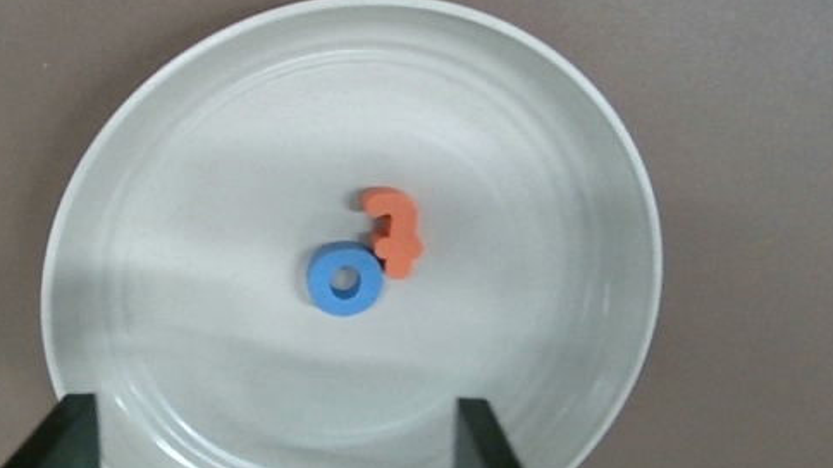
Taken left-right from the claw, the beige plate seen at (202, 207) is located 1.1in left.
Counting only the direction the gripper points, the beige plate seen at (202, 207) is ahead of the jaw tips by 2.2in.
